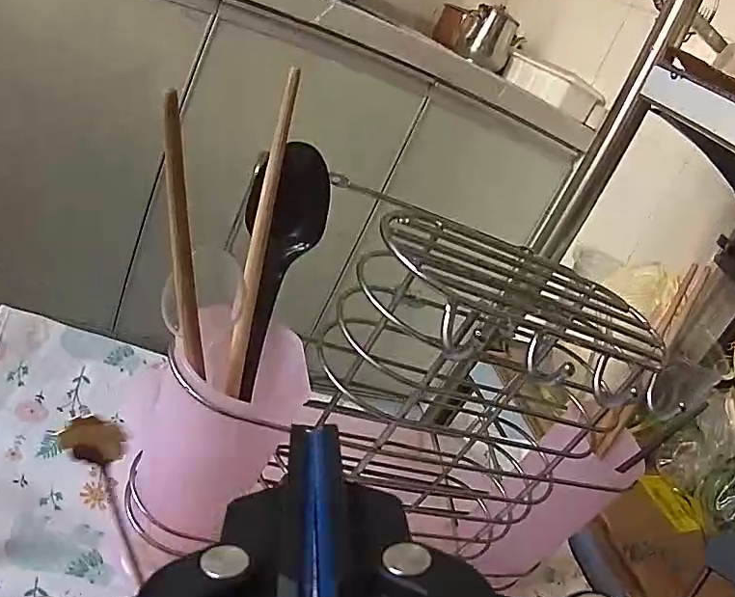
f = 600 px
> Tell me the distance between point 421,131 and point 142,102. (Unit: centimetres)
The direct distance between point 421,131 and point 142,102 works out to 48.2 cm.
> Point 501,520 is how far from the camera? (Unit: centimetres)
In this image, the depth of point 501,520 is roughly 31.9 cm.
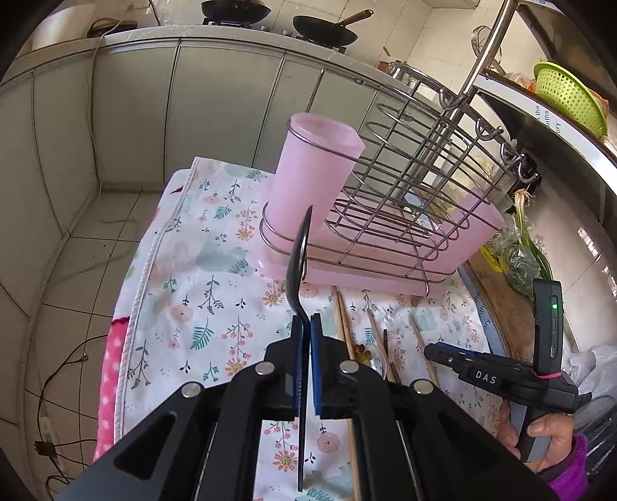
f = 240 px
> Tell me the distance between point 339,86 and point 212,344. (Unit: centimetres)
The direct distance between point 339,86 and point 212,344 works out to 92.5 cm.
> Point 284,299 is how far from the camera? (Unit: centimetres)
In this image, the depth of point 284,299 is roughly 25.2 cm.
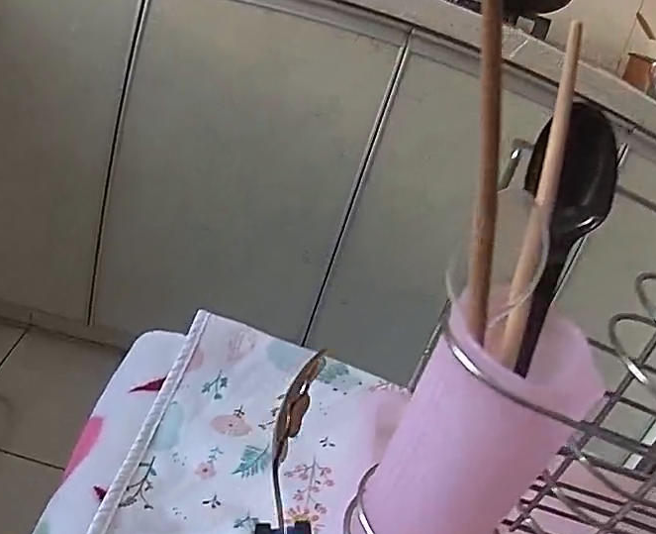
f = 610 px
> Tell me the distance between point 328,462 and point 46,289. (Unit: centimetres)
The direct distance between point 328,462 and point 46,289 works out to 86.7 cm.
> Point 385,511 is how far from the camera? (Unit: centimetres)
In this image, the depth of point 385,511 is roughly 22.9 cm.
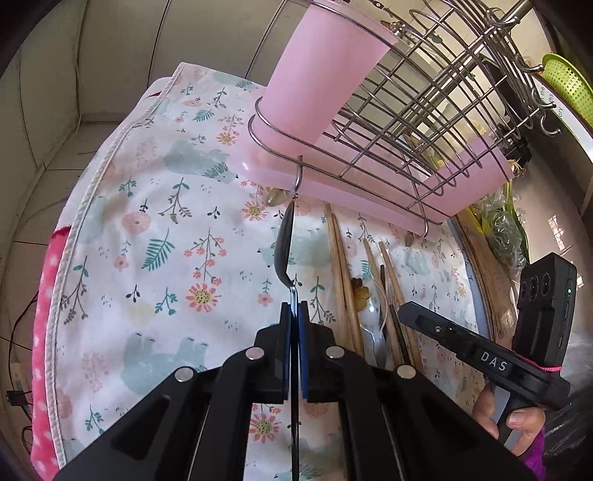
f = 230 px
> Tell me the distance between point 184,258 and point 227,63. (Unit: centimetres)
The direct distance between point 184,258 and point 227,63 works out to 85.1 cm.
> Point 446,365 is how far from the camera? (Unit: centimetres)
In this image, the depth of point 446,365 is roughly 20.7 cm.
